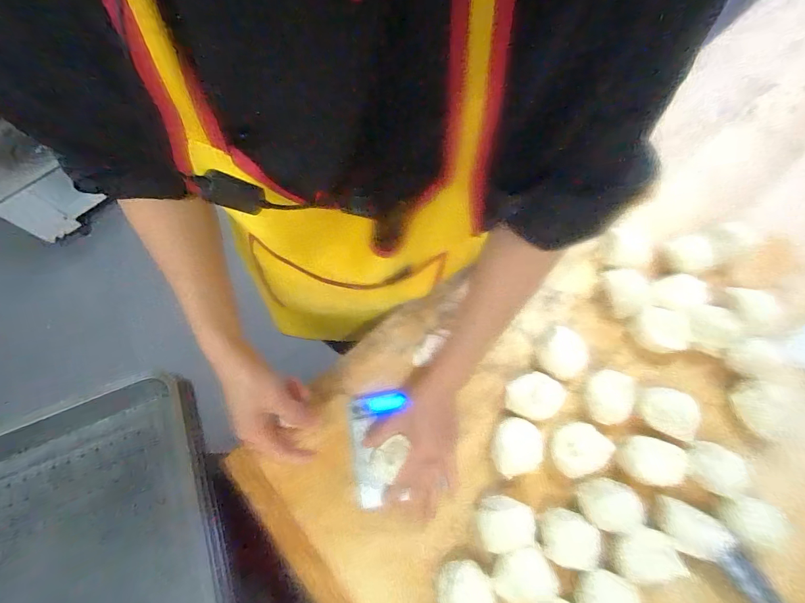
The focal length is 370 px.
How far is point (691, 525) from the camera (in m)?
0.377
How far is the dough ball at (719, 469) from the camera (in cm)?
40.6
